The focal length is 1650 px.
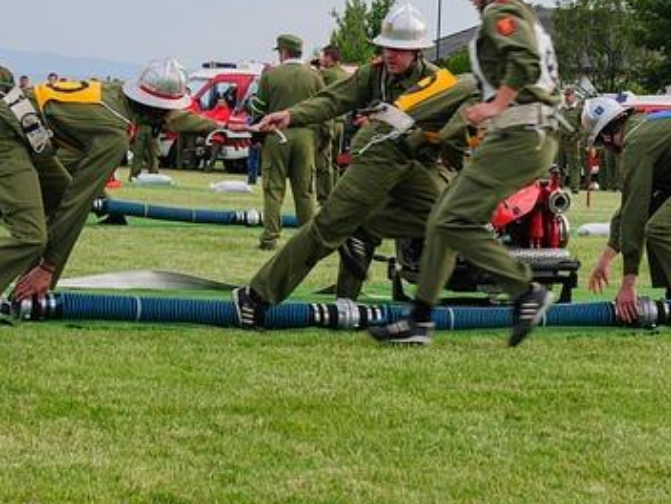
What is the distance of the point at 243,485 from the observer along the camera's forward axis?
19.3 feet

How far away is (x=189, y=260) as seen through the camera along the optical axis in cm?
1463

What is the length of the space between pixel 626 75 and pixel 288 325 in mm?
60027

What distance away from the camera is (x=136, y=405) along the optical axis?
726 centimetres

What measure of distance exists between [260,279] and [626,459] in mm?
3768

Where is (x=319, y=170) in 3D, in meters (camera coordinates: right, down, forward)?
(-0.18, -0.90, 18.43)

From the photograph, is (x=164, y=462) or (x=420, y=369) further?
(x=420, y=369)

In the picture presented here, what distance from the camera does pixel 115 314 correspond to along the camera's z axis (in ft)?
32.2

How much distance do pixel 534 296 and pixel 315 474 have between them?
3.26 m

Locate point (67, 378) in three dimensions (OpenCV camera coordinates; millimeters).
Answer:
(-1259, 596, 7806)

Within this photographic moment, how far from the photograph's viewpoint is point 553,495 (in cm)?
585

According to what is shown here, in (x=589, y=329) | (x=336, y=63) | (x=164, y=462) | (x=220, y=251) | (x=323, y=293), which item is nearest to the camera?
(x=164, y=462)

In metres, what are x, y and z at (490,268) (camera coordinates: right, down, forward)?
(0.85, 0.09, 9.00)

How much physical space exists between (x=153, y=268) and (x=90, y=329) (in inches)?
167

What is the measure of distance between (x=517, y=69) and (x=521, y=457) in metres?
2.73

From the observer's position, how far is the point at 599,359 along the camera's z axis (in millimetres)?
8897

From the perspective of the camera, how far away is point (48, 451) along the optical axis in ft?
20.7

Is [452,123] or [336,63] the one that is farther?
[336,63]

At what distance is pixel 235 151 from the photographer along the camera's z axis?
36523mm

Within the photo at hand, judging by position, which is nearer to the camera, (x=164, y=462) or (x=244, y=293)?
(x=164, y=462)

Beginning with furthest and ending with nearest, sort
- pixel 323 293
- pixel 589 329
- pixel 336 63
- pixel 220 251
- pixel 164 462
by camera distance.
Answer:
1. pixel 336 63
2. pixel 220 251
3. pixel 323 293
4. pixel 589 329
5. pixel 164 462

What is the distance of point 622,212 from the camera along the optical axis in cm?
1021

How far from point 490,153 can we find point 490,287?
8.27 feet
